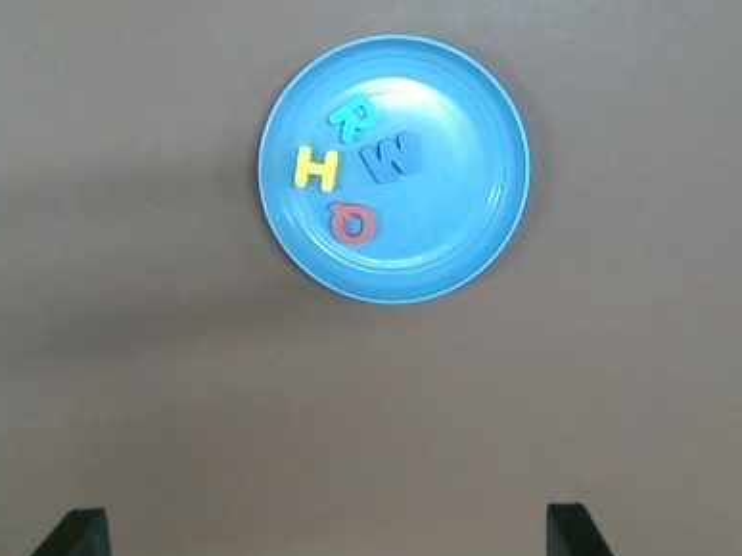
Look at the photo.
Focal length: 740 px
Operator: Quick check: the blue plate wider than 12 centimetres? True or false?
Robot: true
